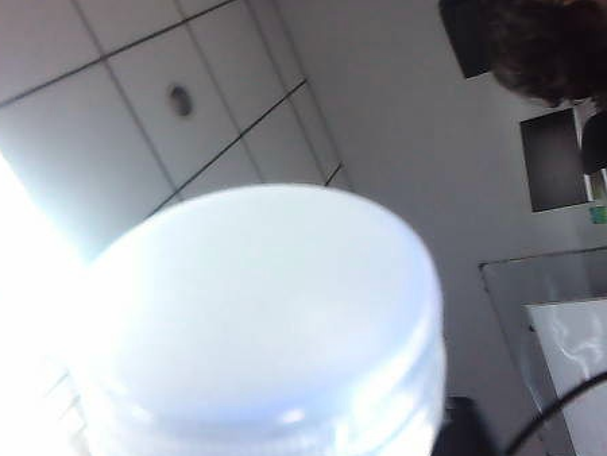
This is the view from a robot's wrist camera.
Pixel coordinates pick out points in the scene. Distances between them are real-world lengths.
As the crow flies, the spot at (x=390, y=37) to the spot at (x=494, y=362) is 2.12 metres.
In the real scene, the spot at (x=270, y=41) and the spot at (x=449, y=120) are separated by 1.07 metres, point to point.
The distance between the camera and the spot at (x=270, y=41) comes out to 3.29 metres.
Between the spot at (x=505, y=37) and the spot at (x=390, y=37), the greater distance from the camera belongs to the spot at (x=390, y=37).
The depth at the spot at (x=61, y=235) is 2.12 metres.
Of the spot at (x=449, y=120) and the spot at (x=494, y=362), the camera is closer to the spot at (x=449, y=120).
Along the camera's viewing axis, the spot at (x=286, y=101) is 3.37 metres out.
